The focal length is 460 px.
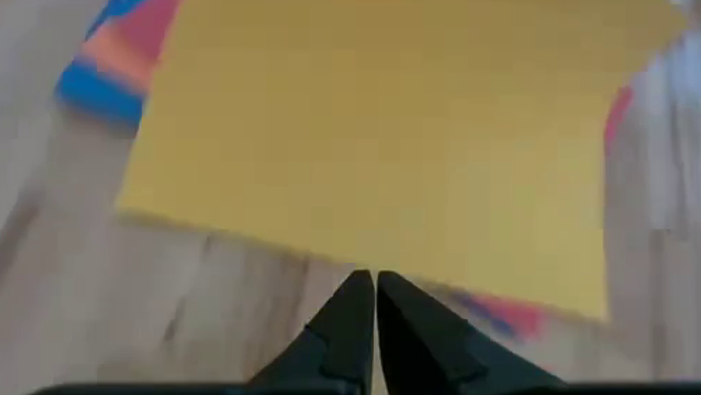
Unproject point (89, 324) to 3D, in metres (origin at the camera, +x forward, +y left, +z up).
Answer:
(0.209, 0.124, -0.060)

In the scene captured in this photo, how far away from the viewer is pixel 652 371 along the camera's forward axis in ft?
1.01

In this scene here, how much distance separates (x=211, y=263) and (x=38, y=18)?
16.5 centimetres

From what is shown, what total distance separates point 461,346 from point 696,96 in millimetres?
467

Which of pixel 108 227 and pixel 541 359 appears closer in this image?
pixel 108 227

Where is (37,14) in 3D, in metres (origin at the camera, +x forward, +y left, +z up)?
(0.246, 0.172, 0.100)

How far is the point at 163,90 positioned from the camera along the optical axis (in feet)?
0.84

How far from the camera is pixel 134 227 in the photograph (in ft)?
0.75

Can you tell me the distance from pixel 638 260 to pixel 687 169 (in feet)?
0.36

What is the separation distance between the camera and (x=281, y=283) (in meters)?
0.24

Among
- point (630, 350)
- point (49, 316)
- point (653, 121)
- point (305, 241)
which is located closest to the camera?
point (49, 316)

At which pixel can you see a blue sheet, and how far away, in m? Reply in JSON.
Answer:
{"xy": [96, 93], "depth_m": 0.244}

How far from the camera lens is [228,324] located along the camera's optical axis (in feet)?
0.75

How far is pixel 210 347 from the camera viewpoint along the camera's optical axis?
0.731 ft

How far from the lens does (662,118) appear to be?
39.0 centimetres

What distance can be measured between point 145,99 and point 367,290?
0.696 feet

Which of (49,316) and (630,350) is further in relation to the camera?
(630,350)

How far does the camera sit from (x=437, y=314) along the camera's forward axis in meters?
0.08
